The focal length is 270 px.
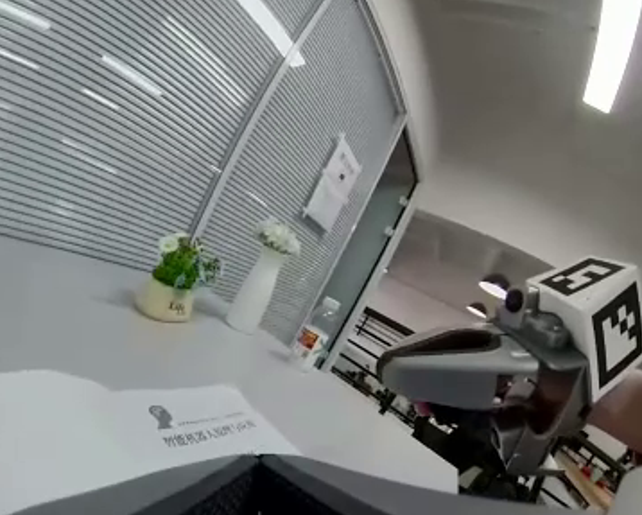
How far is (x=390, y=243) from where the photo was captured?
2.818 metres

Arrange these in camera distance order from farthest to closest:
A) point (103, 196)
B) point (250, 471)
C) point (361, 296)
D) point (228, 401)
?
point (361, 296) → point (103, 196) → point (228, 401) → point (250, 471)

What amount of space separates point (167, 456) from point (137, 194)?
32.18 inches

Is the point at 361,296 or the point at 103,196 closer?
the point at 103,196

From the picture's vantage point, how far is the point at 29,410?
0.123m

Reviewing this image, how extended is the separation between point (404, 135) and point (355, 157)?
825 millimetres

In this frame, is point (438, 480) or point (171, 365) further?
point (438, 480)

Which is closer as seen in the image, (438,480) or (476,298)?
(438,480)

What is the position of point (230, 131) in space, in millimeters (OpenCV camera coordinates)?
(-316, -481, 962)

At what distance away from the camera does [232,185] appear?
1047 millimetres

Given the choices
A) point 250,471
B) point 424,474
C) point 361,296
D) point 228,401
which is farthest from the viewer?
point 361,296

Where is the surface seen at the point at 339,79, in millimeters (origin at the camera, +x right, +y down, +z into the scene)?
(127, -925, 1367)

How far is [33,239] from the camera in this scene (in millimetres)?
491

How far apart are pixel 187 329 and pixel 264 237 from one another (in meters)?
0.311

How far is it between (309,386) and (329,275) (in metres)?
1.460

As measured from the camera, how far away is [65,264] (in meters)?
0.483

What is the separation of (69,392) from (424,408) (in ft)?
1.110

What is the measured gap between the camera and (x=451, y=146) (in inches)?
118.61

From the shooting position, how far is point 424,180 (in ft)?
9.645

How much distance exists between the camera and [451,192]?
112.24 inches

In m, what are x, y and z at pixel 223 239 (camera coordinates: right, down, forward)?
(-0.403, -0.085, 1.092)

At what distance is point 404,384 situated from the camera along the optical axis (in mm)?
170

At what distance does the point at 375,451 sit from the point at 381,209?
2.629m
